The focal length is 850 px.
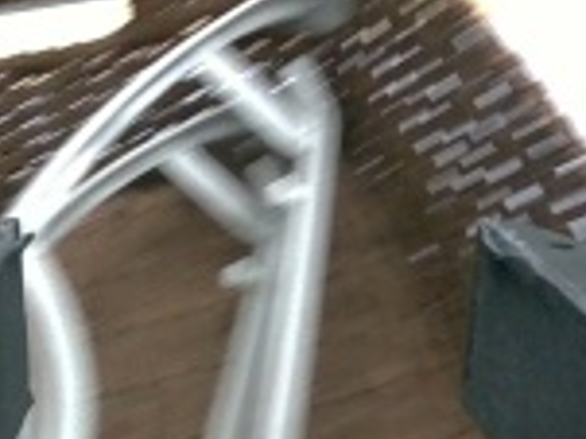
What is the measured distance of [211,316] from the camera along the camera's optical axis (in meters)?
0.314

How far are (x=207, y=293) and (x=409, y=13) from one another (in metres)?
0.125

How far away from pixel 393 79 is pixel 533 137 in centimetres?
8.2

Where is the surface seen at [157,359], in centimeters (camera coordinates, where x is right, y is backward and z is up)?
(-4.9, -29.9, -5.0)

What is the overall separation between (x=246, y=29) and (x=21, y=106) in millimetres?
93

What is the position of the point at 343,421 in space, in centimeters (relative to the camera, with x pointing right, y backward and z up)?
(1.6, -28.8, -6.8)

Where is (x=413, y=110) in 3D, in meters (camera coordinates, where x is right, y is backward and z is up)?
(0.040, -0.299, 0.038)

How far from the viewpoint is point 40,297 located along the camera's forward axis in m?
0.236

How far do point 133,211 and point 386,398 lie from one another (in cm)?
12.7

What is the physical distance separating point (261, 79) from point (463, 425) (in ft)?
0.495

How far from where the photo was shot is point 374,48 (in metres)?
0.316

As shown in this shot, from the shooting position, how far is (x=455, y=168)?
28.1cm

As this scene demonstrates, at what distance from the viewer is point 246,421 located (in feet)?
0.926

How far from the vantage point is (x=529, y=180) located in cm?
24.3

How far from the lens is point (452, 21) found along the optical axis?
0.265m

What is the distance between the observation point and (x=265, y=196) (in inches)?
13.15

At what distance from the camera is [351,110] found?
0.348m

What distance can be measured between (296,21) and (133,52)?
0.211 ft
